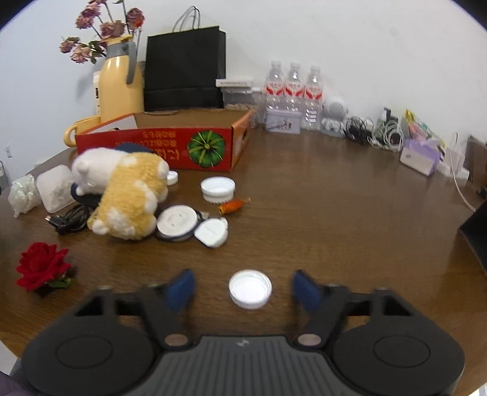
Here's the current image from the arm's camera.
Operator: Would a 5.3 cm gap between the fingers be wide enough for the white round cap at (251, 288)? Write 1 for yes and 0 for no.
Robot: 1
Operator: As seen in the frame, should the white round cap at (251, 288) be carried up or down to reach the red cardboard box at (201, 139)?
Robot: Up.
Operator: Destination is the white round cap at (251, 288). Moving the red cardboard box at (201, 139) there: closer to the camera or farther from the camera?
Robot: Closer.
